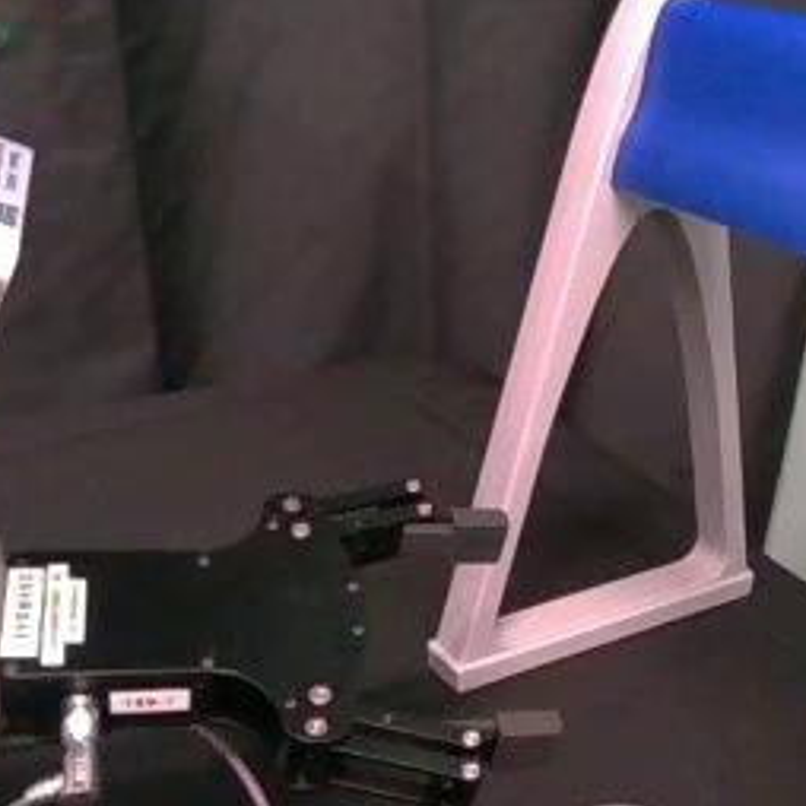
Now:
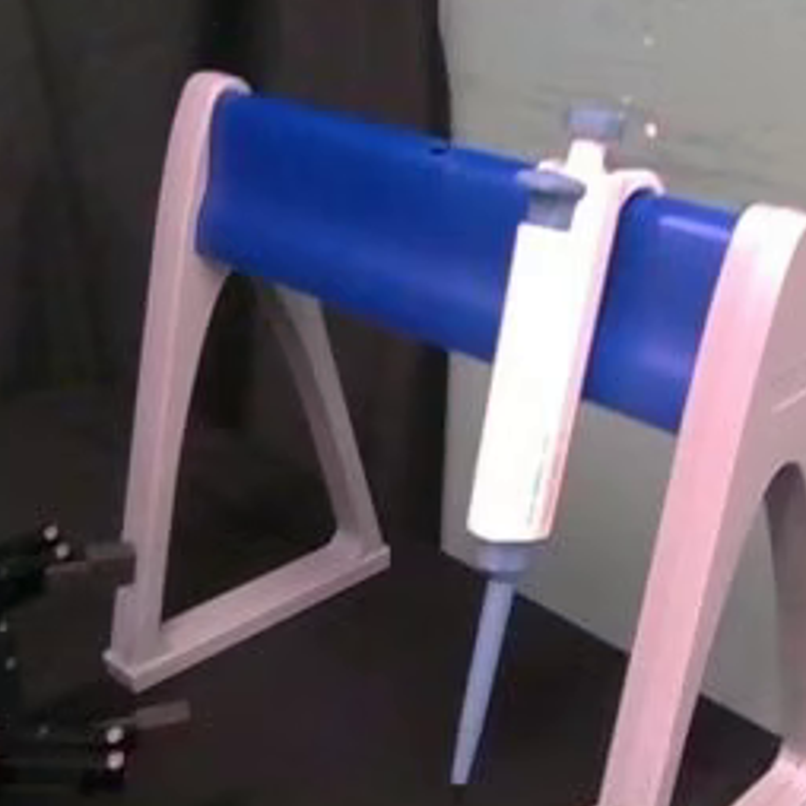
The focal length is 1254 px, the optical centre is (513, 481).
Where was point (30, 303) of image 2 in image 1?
[377, 266]
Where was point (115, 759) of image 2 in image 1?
[471, 769]
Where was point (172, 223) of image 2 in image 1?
[589, 149]
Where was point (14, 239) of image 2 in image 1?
[372, 196]
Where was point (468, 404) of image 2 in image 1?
out of view
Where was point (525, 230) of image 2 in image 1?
out of view
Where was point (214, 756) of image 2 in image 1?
[546, 782]
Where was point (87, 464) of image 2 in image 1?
[418, 440]
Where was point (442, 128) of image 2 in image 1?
out of view
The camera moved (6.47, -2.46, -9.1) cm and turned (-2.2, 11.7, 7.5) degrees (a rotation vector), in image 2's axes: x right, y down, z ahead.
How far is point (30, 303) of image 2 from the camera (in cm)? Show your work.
Match in image 1: (377, 266)
Lens distortion: small
Corrected for the turn = (377, 266) rotated by (2.2, -11.7, -7.5) degrees = (75, 243)
Shift in y = 243 - 303 = -60 px
Pixels from centre = 243 - 481 = -238 px
Depth = (focal length · move down - pixels from centre · move ahead) / shift = (1254 · (-2.46) - (-238) · (-9.1)) / (-60) = (-3084.84 - 2165.8) / (-60) = -5250.64 / (-60) = 87.5 cm
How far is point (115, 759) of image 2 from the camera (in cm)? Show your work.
Match in image 1: (471, 769)
Lens distortion: small
Corrected for the turn = (471, 769) rotated by (2.2, -11.7, -7.5) degrees = (247, 745)
Shift in x = 247 - 115 = 132 px
Pixels from centre = 247 - 513 = -266 px
Depth = (focal length · move right - pixels from centre · move ahead) / shift = (1254 · 6.47 - (-266) · (-9.1)) / 132 = (8113.38 - 2420.6) / 132 = 5692.78 / 132 = 43.1 cm
